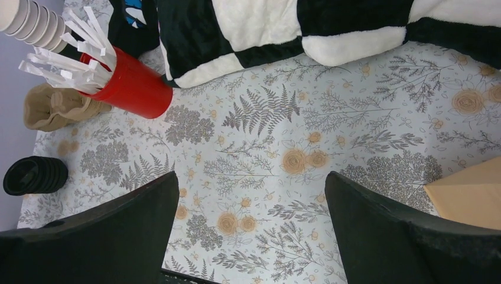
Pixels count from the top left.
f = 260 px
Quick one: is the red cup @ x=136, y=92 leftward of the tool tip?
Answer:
yes
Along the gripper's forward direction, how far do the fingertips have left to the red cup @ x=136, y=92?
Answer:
Roughly 30.8 centimeters.
